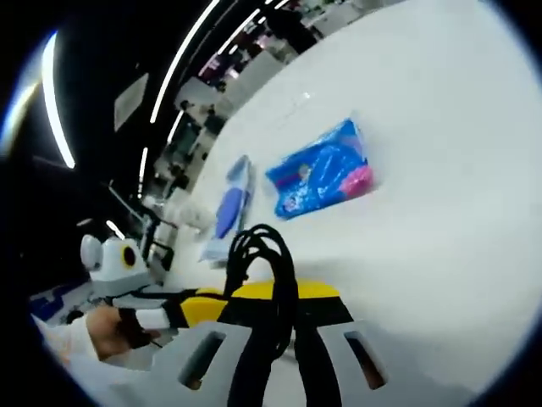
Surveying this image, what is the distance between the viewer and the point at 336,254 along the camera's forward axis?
148mm

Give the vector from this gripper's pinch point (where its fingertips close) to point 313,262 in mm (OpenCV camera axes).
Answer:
(20, 5, 34)

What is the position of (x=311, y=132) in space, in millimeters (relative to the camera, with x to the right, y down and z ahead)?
(48, -104, 269)

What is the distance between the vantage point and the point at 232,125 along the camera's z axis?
86.9 centimetres

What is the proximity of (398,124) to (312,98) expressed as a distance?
22.0 cm

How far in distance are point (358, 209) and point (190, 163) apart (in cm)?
483.1

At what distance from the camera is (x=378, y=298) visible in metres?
0.102

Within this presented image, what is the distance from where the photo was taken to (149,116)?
340.2 centimetres

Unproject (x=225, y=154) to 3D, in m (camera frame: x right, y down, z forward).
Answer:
(-0.206, -0.163, 0.633)

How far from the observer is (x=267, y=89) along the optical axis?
71.6 cm

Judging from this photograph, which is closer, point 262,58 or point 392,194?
point 392,194

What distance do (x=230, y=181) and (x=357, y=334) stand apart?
1.266 ft

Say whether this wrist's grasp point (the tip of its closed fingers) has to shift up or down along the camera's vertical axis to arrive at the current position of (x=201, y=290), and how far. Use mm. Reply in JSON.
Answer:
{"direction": "down", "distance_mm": 45}

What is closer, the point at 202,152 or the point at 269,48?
the point at 269,48

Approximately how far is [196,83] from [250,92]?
3.860 metres

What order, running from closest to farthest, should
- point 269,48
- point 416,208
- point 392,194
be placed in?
point 416,208 → point 392,194 → point 269,48

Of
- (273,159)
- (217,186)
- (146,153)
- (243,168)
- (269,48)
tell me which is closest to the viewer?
(273,159)

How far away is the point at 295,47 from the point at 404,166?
9.120 feet

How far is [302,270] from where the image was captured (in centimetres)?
16.6

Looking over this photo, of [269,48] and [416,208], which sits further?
[269,48]

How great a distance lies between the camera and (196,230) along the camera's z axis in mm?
498

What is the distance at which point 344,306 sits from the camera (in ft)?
0.242

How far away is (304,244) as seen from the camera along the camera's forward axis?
0.181 m

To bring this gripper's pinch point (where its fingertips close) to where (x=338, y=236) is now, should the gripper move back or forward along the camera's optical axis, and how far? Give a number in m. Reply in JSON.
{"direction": "forward", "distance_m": 0.029}

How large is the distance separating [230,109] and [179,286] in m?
2.837

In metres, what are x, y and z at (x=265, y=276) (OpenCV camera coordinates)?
(-0.019, 0.093, 0.199)

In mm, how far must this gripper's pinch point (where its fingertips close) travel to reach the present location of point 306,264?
42
